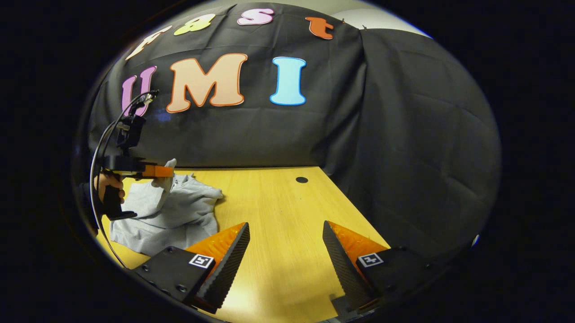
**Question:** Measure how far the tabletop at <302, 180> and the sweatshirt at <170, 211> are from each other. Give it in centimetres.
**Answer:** About 54.5 centimetres, straight-line.

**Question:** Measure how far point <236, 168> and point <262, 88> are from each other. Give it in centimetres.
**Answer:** About 46.8 centimetres, straight-line.

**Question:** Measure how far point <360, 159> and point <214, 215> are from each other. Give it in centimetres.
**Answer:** About 81.3 centimetres, straight-line.

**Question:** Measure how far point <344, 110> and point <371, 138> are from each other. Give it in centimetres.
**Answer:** About 23.3 centimetres, straight-line.

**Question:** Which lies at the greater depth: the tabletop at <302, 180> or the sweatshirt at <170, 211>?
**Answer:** the tabletop

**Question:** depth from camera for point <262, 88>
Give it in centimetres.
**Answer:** It's about 55.8 centimetres away.

